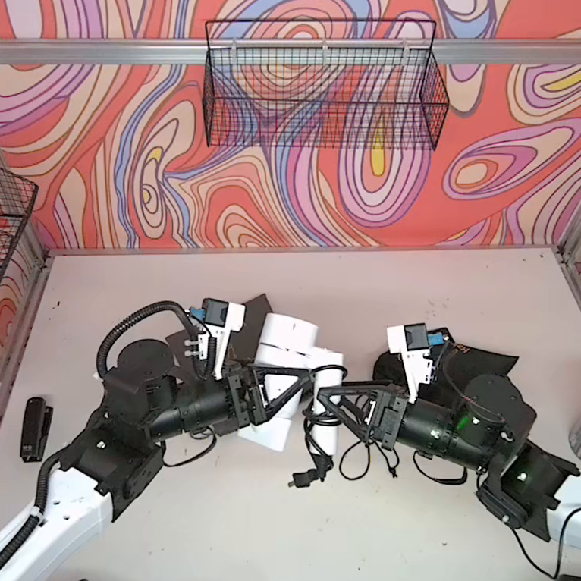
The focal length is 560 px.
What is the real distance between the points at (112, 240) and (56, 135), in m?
0.27
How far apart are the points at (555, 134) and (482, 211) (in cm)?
20.7
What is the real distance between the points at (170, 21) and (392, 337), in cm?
63.8
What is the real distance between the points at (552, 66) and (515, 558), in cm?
80.7
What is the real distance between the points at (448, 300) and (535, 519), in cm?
62.9
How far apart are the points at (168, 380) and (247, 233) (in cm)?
71.4
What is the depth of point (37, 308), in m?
1.13
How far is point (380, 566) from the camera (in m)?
0.82
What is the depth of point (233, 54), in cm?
89.3
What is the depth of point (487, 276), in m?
1.20
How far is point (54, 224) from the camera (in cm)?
120.6
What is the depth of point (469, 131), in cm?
103.6
